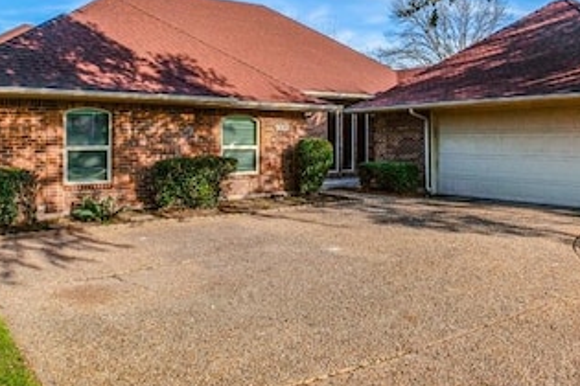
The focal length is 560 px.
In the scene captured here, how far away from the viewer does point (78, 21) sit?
42.5 feet

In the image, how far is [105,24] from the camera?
13495 millimetres

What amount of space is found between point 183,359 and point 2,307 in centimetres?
227

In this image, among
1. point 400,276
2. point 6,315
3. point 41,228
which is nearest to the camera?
point 6,315

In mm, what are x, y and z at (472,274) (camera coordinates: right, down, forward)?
(2091, 907, 6500)

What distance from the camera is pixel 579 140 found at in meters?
11.7

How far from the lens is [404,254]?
24.8ft

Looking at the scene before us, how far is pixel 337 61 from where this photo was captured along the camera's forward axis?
1888cm

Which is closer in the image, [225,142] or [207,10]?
[225,142]

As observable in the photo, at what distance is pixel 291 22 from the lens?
19957 millimetres

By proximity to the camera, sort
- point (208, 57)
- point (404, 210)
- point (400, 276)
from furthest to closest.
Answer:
point (208, 57) → point (404, 210) → point (400, 276)

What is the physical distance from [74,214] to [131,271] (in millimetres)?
4218

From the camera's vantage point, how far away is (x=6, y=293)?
19.8ft

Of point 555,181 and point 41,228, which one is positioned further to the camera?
point 555,181

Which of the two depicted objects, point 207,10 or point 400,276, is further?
point 207,10

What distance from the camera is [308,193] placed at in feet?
46.5

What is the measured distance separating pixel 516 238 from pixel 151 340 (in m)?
6.01

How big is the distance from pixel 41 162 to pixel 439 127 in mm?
9602

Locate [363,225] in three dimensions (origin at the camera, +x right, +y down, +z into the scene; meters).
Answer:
(1.30, 0.52, 9.89)

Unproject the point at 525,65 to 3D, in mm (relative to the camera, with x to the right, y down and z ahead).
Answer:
(5743, -3131, 13105)

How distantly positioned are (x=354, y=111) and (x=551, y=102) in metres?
5.47

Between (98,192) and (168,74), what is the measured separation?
3.05 metres

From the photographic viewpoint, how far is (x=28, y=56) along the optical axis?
10.8 meters
